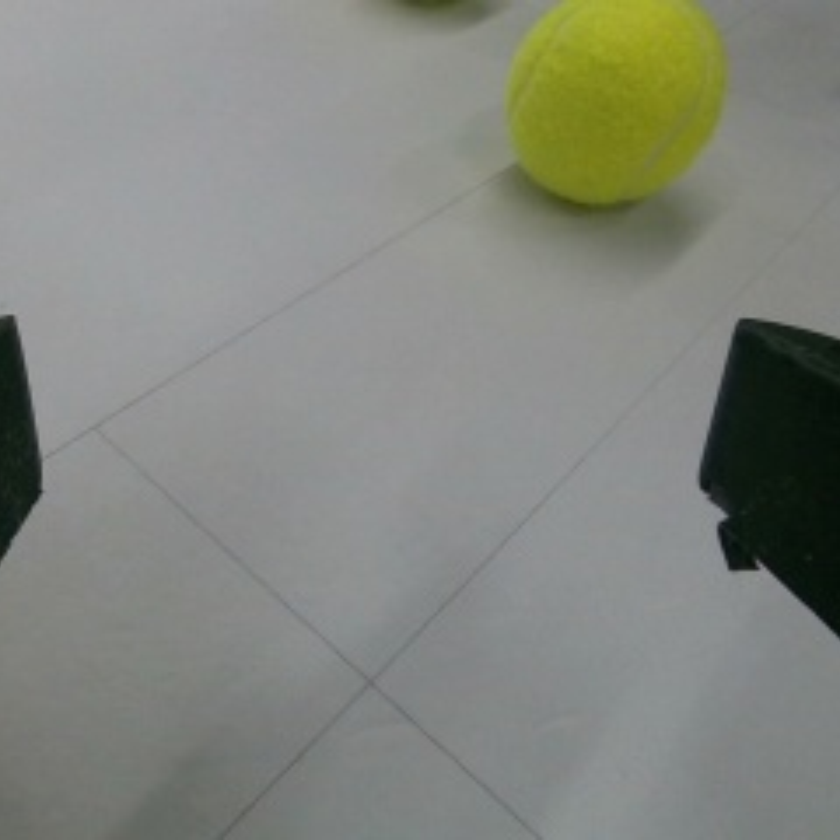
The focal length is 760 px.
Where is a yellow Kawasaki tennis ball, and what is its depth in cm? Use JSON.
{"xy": [617, 64], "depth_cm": 21.4}
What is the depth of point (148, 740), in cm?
13.1
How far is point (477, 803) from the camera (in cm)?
12.7
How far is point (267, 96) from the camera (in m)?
0.308
